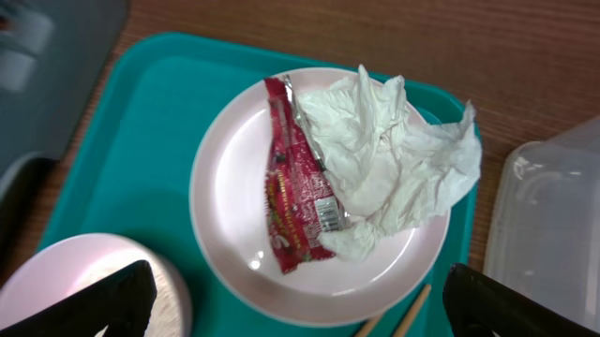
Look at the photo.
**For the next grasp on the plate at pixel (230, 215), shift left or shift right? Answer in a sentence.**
To reach the plate at pixel (230, 215), the hand has to go left.

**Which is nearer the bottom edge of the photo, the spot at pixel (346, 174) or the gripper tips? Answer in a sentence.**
The gripper tips are closer to the bottom edge than the spot at pixel (346, 174).

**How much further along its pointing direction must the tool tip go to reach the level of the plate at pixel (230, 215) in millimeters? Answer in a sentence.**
Counting only the direction the gripper points, the plate at pixel (230, 215) is ahead of the jaw tips by 121 mm.

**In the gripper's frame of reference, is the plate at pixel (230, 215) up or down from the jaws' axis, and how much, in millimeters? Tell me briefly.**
It's 58 mm down.

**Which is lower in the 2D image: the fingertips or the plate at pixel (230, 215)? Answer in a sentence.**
The fingertips are lower in the 2D image.

